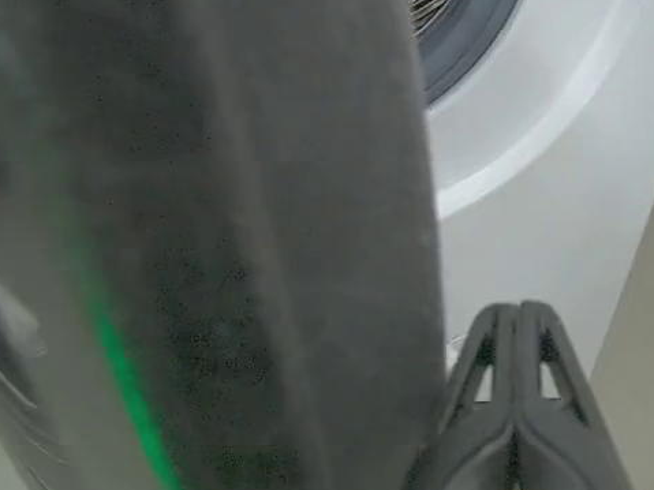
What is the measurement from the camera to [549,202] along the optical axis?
0.51 m

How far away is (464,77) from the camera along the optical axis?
0.47 metres

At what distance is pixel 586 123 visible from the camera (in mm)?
461

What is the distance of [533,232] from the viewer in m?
0.53

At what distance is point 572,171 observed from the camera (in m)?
0.49

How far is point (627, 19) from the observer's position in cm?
41.9

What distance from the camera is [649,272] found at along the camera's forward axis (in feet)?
2.84

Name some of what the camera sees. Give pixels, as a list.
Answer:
- dark door (116, 154)
